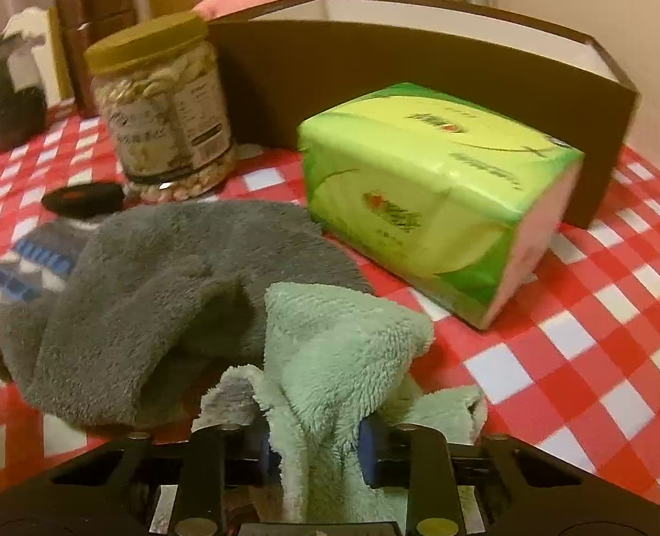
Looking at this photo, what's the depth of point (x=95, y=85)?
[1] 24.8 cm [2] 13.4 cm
1
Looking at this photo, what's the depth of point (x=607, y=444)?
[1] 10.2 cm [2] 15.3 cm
2
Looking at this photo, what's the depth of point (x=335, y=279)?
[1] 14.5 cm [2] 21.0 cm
2
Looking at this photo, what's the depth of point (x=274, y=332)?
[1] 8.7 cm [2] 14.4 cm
2
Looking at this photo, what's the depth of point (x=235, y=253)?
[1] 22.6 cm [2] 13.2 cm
1
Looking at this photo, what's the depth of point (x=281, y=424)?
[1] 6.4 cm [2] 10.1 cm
2
